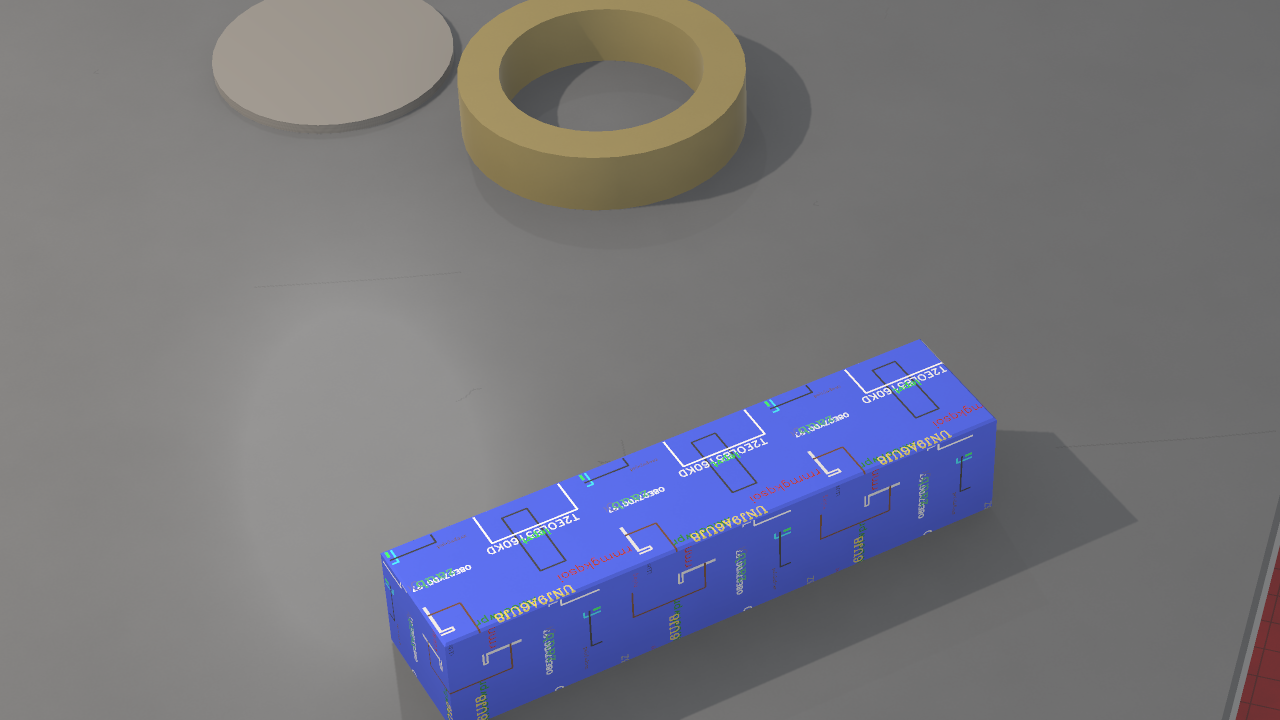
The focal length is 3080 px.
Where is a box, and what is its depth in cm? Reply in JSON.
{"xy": [687, 532], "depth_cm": 93.4}
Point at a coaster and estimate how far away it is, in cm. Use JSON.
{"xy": [332, 62], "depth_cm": 118.1}
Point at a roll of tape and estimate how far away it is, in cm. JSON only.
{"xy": [602, 156], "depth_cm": 109.9}
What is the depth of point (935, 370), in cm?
98.5
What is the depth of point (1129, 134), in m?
1.138
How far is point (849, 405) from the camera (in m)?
0.974
